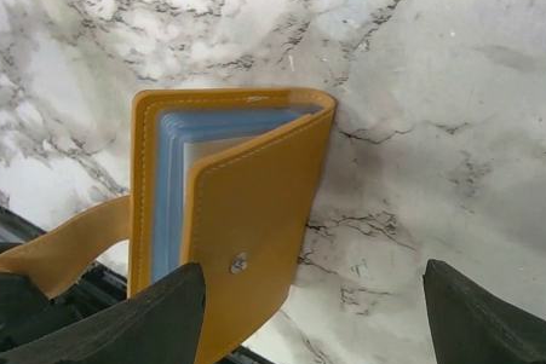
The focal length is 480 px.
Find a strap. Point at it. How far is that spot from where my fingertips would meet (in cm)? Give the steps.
Where the fingertips would meet: at (313, 272), depth ≈ 14.9 cm
Strap: at (58, 255), depth ≈ 15.1 cm
Ahead = object depth - fingertip depth = 15.1 - 14.9 = 0.2 cm
Right of the fingertips ≈ -8.2 cm
Down from the fingertips ≈ -0.5 cm
Total distance = √(ahead² + right² + down²) = √(0.2² + (-8.2)² + (-0.5)²) = 8.2 cm
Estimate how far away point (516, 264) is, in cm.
16.8
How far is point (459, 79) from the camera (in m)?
0.158
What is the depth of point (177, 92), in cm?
16.1
